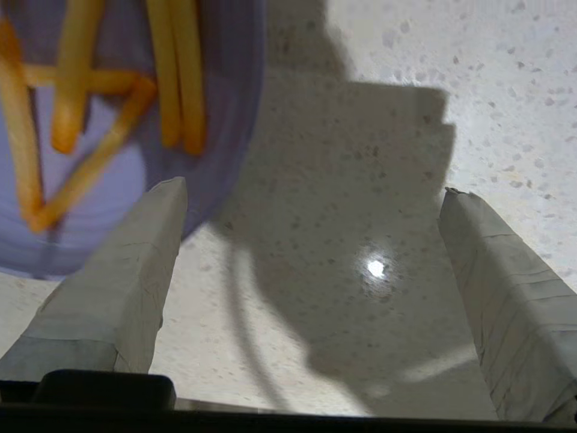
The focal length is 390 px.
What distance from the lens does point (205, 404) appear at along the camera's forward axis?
9.21 inches

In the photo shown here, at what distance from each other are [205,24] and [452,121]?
0.100 meters

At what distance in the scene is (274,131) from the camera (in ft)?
0.518

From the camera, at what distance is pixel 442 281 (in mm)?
181

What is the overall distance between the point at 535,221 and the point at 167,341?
192mm

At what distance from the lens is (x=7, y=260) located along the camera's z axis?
17.4cm

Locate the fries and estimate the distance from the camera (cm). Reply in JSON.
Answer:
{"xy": [18, 139], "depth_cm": 16.4}

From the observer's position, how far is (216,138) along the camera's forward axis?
15.4cm

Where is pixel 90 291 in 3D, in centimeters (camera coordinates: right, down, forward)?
(-4.1, 1.5, 7.8)

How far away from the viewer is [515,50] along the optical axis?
13.6cm

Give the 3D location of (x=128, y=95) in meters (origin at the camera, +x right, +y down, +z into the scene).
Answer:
(-0.065, -0.049, 0.155)

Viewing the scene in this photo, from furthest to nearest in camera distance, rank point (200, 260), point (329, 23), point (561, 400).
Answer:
point (200, 260) → point (329, 23) → point (561, 400)

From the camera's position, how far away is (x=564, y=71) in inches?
5.40

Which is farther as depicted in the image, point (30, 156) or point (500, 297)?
point (30, 156)

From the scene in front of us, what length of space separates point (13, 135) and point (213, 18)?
102 millimetres

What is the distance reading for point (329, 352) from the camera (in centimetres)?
20.8

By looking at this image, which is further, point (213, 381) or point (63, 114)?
point (213, 381)

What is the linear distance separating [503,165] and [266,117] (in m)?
0.096
